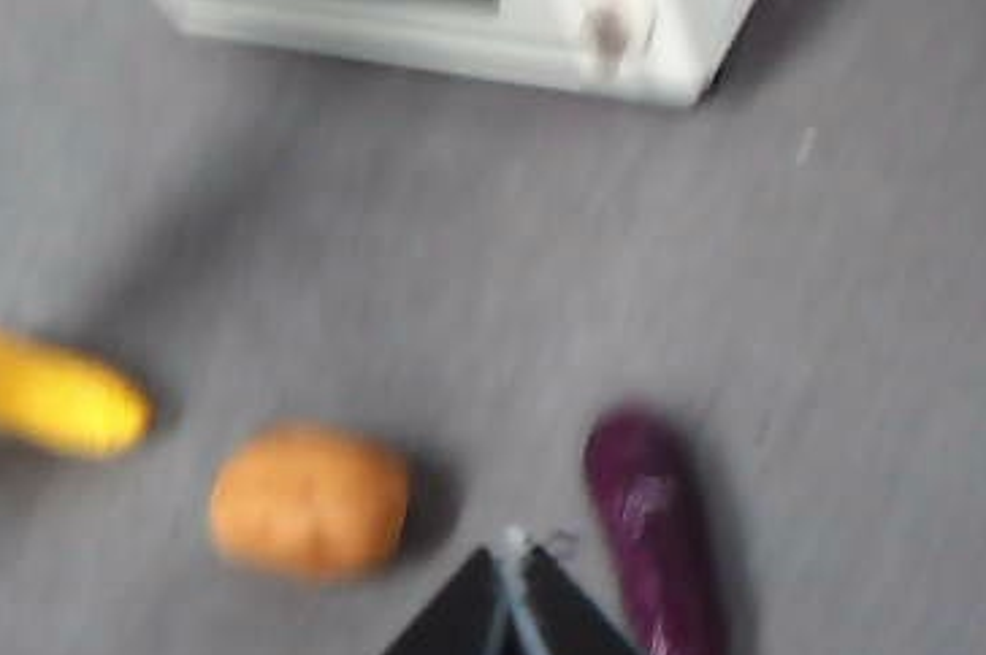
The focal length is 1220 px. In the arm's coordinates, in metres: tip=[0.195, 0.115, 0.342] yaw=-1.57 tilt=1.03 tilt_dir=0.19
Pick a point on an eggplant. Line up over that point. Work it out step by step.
Eggplant: at (662, 556)
Where the gripper would land: below the picture
Error right in the picture: about -0.029 m
Error up in the picture: about 0.148 m
Picture right, in the arm's axes = (cos(yaw), sin(yaw)) = (cos(-1.57), sin(-1.57)) = (0.001, -1.000)
Picture up, in the arm's axes = (-sin(yaw), cos(yaw)) = (1.000, 0.001)
Move = error right * picture right + error up * picture up = -0.029 * (0.001, -1.000) + 0.148 * (1.000, 0.001) = (0.148, 0.029) m
New position = tip + move = (0.195, 0.115) + (0.148, 0.029) = (0.343, 0.144) m
Distance to move = sqrt(0.148^2 + 0.029^2) = 0.151 m
Lined up to begin with (within 0.02 m)? 0.151 >= 0.02, so no
